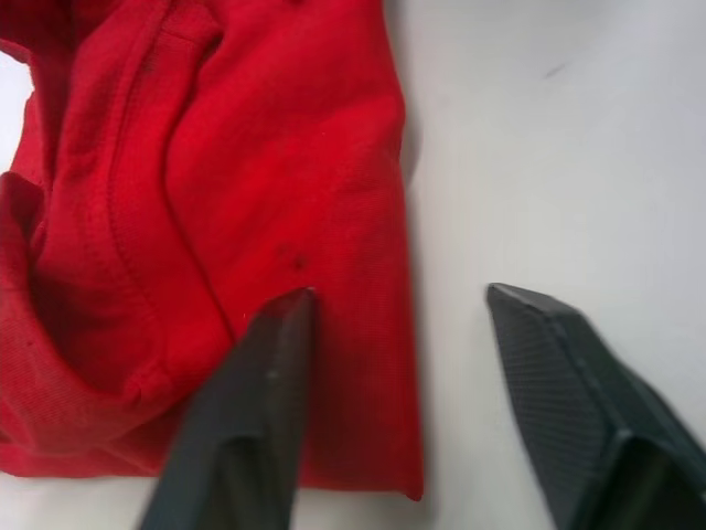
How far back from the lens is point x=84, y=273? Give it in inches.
4.0
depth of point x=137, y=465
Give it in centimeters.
10.0
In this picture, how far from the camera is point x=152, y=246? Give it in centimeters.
10.6
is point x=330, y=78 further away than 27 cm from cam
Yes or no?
No
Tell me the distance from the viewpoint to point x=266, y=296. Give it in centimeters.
9.9
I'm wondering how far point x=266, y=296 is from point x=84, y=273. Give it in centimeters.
4.4
